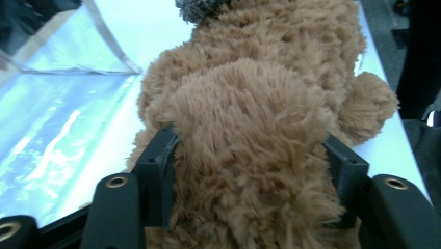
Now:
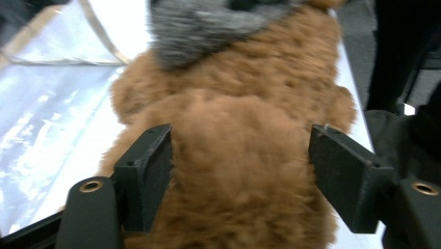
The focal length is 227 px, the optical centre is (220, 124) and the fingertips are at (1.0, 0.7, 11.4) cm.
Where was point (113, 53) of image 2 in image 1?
[124, 61]
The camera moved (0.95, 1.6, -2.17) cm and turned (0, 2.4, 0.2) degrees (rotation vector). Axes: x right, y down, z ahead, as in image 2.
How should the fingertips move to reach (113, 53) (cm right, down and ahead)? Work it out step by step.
Same point in image 1: (124, 61)
Lens distortion: small
Without the rotation = (124, 61) rotated by (0, -2.4, -0.2) degrees = (112, 60)
Disparity in y = 60 − 53 = 7 px, too small to triangulate
Estimated depth ≈ 29.9 cm
Right of the camera ≈ -14.2 cm
Down from the camera ≈ -9.5 cm
Offset = (right, down, depth) − fingertips = (-14.2, -9.5, 29.9) − (1.0, 0.7, 11.4) = (-15.2, -10.2, 18.5) cm
Between the fingers? no
